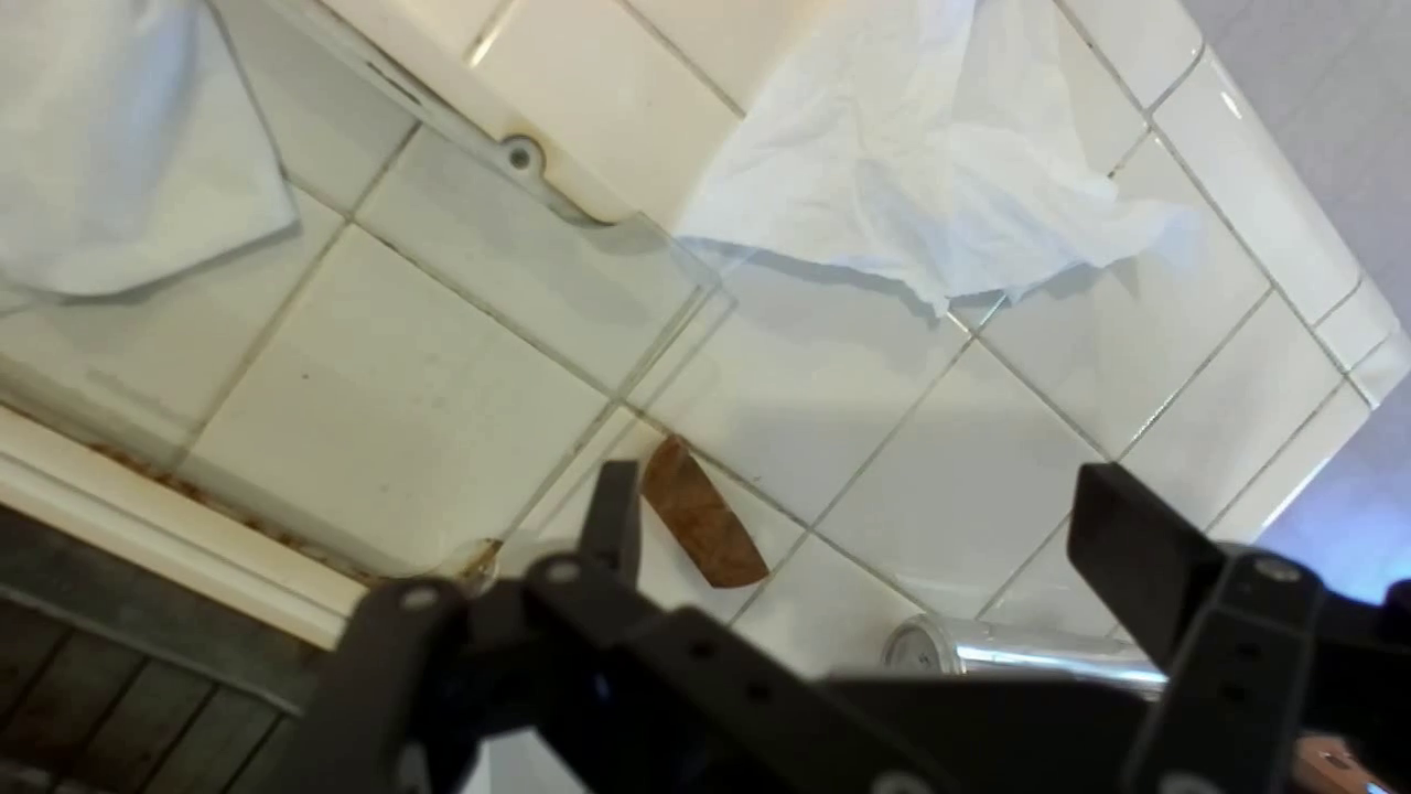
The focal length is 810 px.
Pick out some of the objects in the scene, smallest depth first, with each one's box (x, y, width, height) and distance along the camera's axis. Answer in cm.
1. white cloth: [0, 0, 297, 296], 23.8 cm
2. white cloth: [674, 0, 525, 311], 28.3 cm
3. brown wooden piece: [642, 436, 126, 152], 32.3 cm
4. silver metal cylinder: [883, 614, 283, 84], 37.2 cm

